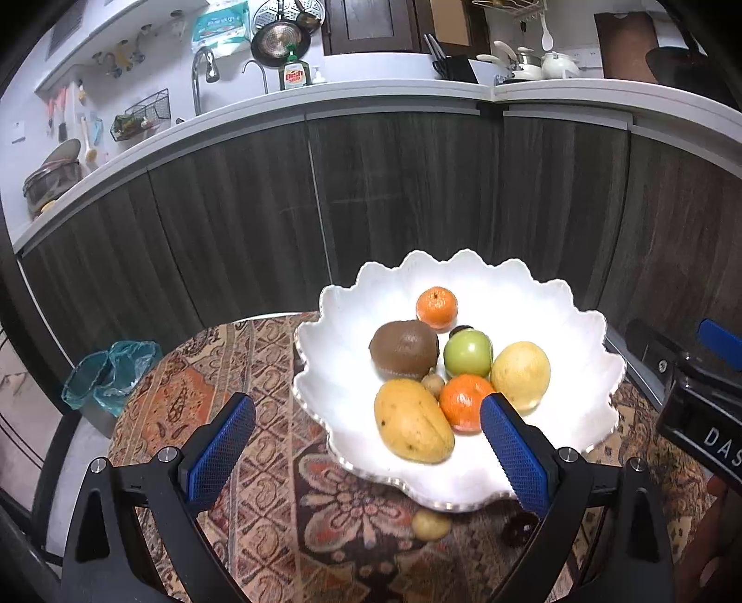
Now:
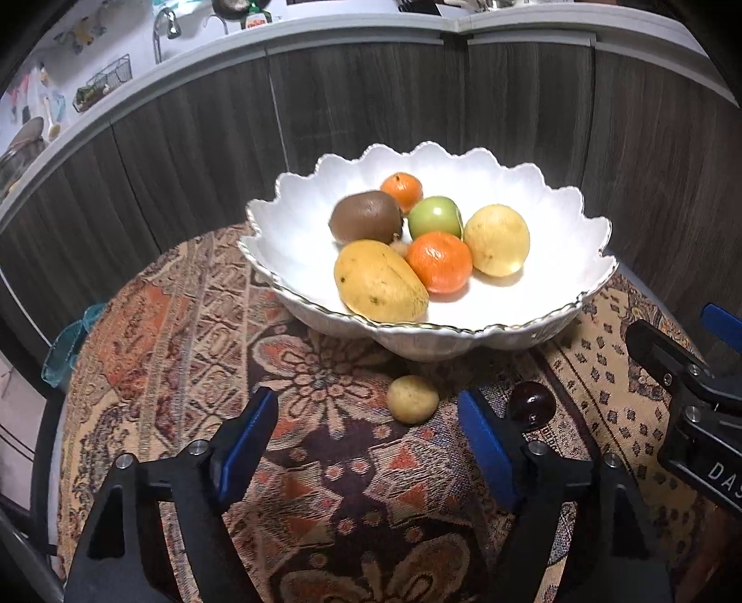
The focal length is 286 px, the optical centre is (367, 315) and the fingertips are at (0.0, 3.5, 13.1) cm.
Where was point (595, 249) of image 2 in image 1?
[607, 391]
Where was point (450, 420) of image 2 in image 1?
[459, 537]
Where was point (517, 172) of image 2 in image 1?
[549, 287]
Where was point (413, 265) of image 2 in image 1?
[445, 409]
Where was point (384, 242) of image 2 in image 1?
[420, 378]
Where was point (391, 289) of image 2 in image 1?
[424, 440]
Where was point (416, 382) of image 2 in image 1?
[436, 514]
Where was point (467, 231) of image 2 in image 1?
[495, 372]
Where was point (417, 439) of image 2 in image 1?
[432, 551]
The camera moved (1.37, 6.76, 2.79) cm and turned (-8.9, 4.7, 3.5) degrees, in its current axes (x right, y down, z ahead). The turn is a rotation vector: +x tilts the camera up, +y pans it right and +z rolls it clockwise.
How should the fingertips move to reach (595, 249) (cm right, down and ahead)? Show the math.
In image 1: (607, 391)
Lens distortion: too large to triangulate
Depth by eye ≈ 14.7 cm
Right of the camera ≈ 15.8 cm
Down from the camera ≈ -4.5 cm
From the fingertips = (right, down, depth) - fingertips = (15.8, -4.5, 14.7) - (0.0, 3.5, 13.1) = (15.8, -8.0, 1.6) cm
Would the fingertips close on that exact spot? no
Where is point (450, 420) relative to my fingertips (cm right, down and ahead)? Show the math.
In image 1: (459, 537)
Lens distortion: too large to triangulate
Depth by eye ≈ 14.4 cm
Right of the camera ≈ 4.5 cm
Down from the camera ≈ 5.7 cm
From the fingertips = (right, down, depth) - fingertips = (4.5, 5.7, 14.4) - (0.0, 3.5, 13.1) = (4.5, 2.2, 1.3) cm
Would the fingertips close on that exact spot? no
